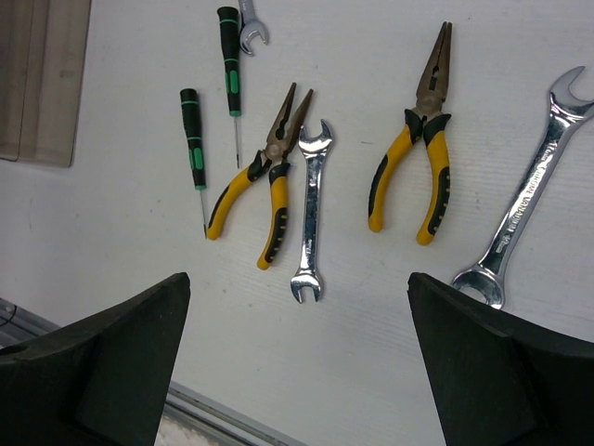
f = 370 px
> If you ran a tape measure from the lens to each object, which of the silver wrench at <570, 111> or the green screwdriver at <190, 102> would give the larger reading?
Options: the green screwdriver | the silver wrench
the green screwdriver
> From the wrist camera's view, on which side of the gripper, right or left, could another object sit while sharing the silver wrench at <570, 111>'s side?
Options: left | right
right
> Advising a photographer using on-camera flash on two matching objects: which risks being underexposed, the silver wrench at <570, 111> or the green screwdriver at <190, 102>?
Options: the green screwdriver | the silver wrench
the green screwdriver
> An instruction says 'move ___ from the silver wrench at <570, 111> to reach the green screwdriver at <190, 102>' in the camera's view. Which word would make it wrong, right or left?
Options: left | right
right
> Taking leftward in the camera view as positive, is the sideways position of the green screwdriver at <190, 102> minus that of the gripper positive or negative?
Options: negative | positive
positive
